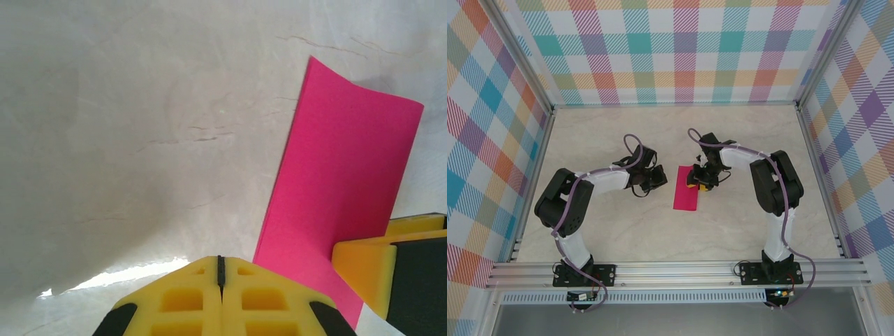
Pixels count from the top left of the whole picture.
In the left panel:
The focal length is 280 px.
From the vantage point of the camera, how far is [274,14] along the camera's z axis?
0.371 ft

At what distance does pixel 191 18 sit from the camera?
0.09 m

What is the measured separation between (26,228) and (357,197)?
0.565 feet

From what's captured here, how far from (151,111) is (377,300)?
5.26 inches

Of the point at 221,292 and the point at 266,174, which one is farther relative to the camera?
the point at 266,174

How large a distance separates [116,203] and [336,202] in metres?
0.13

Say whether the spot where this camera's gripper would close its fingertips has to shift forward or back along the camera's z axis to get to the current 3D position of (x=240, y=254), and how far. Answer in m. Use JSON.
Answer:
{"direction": "forward", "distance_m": 0.039}

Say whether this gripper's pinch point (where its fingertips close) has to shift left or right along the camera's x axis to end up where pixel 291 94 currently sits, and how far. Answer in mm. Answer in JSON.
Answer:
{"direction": "right", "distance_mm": 33}

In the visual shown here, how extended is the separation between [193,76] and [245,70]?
0.02 metres

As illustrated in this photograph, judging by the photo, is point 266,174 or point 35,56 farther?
point 266,174

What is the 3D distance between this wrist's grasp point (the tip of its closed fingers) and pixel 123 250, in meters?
0.04

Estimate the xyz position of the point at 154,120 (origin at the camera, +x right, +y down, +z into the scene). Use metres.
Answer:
(-0.022, -0.016, 0.094)

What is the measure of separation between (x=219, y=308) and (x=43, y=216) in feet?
0.19

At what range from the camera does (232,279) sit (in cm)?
7.4

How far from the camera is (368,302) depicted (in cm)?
13.4

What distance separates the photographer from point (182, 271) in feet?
0.26

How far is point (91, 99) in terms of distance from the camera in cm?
8.2

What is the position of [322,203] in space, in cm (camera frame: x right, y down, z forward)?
(6.0, 2.0, 15.9)

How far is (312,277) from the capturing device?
0.542ft

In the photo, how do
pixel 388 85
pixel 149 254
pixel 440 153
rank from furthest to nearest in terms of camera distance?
pixel 440 153 → pixel 388 85 → pixel 149 254

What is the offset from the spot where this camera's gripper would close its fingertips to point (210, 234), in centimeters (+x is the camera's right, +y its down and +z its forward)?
(-0.4, -0.7, 2.6)

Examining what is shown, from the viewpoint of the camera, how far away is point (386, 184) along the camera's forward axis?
188mm

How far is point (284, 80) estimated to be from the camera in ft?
0.41

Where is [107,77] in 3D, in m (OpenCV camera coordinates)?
(-0.034, -0.028, 0.083)

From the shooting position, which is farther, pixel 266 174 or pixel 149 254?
pixel 266 174

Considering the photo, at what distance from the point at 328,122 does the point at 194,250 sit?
96 millimetres

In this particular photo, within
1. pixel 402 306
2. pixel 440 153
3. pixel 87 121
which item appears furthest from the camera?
pixel 440 153
